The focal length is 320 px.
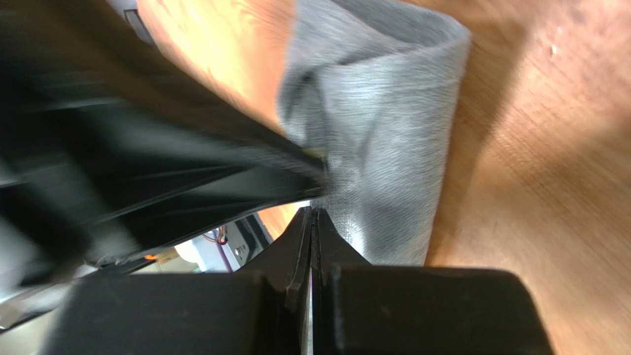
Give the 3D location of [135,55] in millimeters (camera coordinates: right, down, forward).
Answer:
(-51, -35, 92)

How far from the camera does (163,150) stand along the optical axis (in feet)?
0.326

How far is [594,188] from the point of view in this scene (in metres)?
0.085

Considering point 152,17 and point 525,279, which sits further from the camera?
point 152,17

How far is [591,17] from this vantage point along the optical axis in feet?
0.243

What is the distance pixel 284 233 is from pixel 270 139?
0.034m

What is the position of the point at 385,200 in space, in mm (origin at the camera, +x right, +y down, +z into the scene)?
(29, 9, 125)

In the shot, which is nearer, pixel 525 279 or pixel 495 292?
pixel 495 292

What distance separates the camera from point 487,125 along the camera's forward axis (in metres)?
0.103

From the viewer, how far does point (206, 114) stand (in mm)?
102

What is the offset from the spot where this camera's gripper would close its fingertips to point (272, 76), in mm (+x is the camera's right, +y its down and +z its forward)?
(-24, -81, 53)

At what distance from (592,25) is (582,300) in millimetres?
80

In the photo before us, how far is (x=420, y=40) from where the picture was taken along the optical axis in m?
0.103

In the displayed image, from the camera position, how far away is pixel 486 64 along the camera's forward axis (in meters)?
0.096

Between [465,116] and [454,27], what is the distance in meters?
0.030

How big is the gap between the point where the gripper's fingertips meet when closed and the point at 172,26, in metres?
0.293

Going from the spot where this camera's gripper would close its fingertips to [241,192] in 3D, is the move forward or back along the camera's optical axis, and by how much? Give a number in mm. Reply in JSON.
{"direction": "back", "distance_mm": 26}

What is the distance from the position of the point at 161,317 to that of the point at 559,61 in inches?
4.09

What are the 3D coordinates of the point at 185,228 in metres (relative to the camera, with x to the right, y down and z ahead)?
(-0.049, 0.020, 0.122)

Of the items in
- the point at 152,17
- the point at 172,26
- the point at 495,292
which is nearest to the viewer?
the point at 495,292

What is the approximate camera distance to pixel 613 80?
0.075 meters

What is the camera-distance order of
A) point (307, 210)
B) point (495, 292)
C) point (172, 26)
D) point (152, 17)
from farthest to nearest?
point (152, 17), point (172, 26), point (307, 210), point (495, 292)

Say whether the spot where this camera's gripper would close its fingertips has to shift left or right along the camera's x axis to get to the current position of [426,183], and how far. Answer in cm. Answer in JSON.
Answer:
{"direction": "right", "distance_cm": 4.3}

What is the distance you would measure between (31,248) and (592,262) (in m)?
0.167

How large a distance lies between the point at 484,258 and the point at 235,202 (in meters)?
0.100

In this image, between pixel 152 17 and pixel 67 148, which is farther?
pixel 152 17

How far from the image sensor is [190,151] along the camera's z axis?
102 mm
